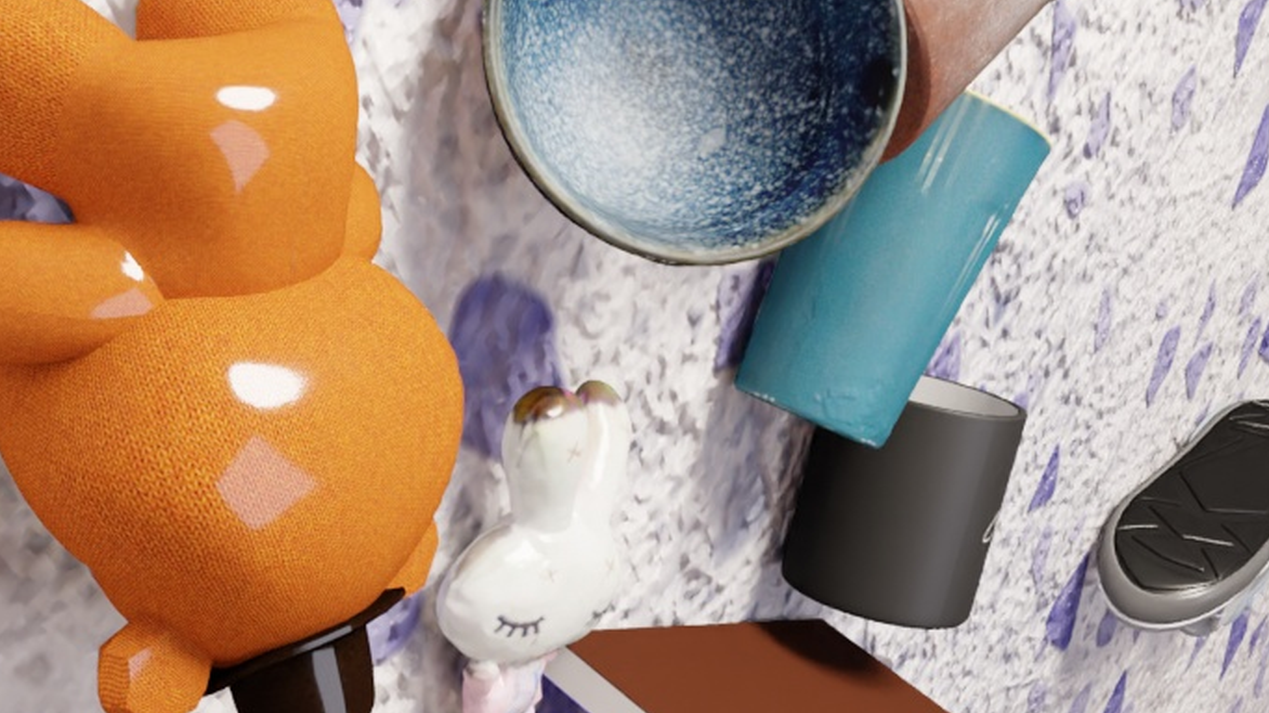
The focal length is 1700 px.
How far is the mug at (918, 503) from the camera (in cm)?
69.8
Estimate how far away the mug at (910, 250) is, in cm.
60.9
